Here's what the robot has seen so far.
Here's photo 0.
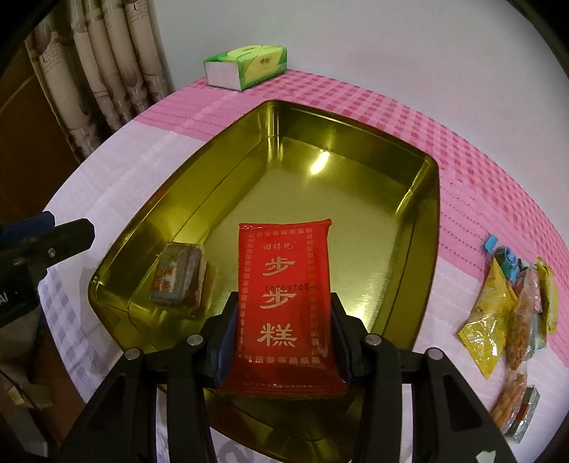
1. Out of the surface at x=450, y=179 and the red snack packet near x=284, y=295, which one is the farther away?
The surface at x=450, y=179.
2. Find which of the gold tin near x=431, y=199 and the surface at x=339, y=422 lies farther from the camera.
The gold tin near x=431, y=199.
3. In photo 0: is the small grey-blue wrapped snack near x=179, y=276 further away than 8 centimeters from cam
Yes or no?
Yes.
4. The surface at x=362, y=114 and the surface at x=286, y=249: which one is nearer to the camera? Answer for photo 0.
The surface at x=286, y=249.
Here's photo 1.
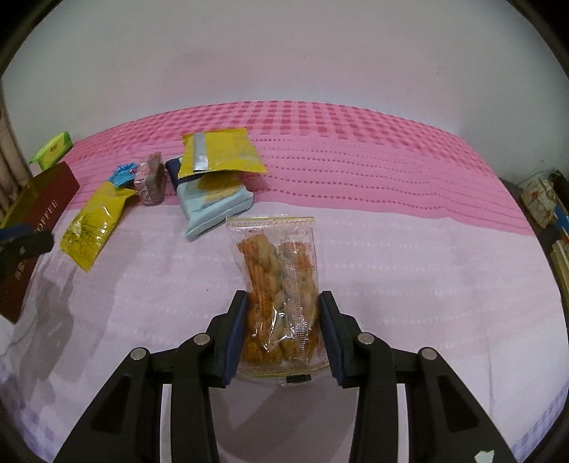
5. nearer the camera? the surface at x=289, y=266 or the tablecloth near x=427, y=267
The surface at x=289, y=266.
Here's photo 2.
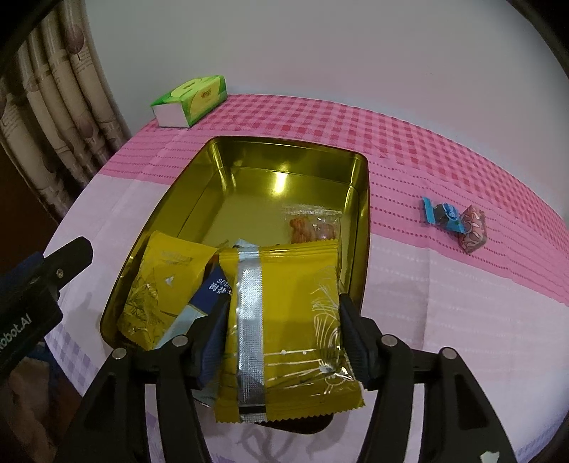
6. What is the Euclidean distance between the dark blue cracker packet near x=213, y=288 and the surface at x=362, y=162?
17.6 centimeters.
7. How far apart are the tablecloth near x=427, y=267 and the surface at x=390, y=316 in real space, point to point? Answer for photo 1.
5.5 centimeters.
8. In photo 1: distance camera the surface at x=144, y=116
36.8 centimeters.
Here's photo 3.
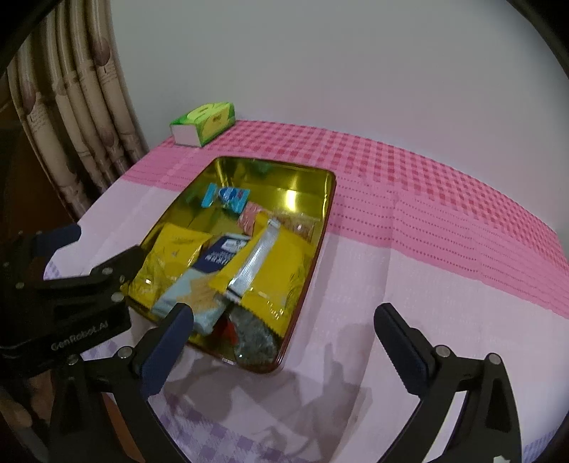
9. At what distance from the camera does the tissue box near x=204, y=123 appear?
39.8 centimeters.
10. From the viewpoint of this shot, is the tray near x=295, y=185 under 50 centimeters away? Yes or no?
Yes.
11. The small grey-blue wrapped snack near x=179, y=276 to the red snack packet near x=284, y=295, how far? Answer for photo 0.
7.2 centimeters.
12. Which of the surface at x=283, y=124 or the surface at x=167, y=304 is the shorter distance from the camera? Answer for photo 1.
The surface at x=167, y=304.
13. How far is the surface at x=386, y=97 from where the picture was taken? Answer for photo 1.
33.2 centimeters.
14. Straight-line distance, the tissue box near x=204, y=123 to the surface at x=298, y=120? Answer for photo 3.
21.6 centimeters.
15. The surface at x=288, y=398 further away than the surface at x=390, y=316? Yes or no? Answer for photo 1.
No.
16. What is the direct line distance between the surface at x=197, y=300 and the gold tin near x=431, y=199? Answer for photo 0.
18.6 centimeters.
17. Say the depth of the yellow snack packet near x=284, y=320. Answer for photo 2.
9.8 centimeters.
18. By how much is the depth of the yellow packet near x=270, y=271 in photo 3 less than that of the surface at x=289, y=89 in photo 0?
13.6 centimeters.
